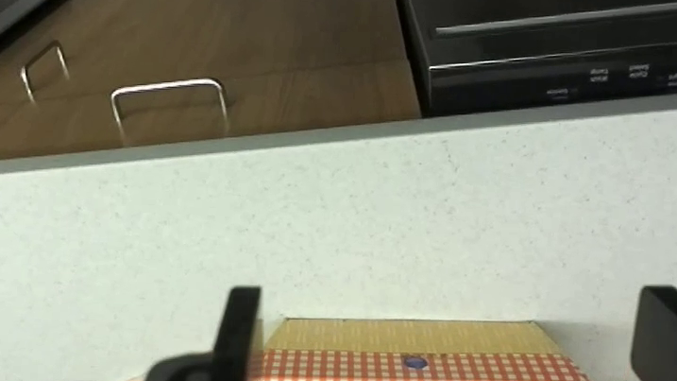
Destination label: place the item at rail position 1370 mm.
(1) Find the distance between the point at (237,171) and the camera. Use a full sentence.
Solution: The point at (237,171) appears at a camera distance of 544 mm.
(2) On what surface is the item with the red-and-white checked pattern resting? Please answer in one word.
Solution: Countertop
(3) What's the camera depth reading for the point at (541,119)? Use a full sentence.
Solution: The range from the camera to the point at (541,119) is 531 mm.
(4) Estimate, in the real 3D scene, the distance from the spot near (409,335) to the point at (30,203). Use a full sentence.
Solution: The distance of the spot near (409,335) from the point at (30,203) is about 333 mm.
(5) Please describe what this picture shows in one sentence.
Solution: The picture shows a pale speckled countertop with a red-and-white checked item on it, beside brown wooden cabinetry with metal handles and a black appliance, with dark gripper fingers at the lower edge.
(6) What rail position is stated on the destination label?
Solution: The stated rail position is 1370 mm.
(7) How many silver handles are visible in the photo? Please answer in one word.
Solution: Two
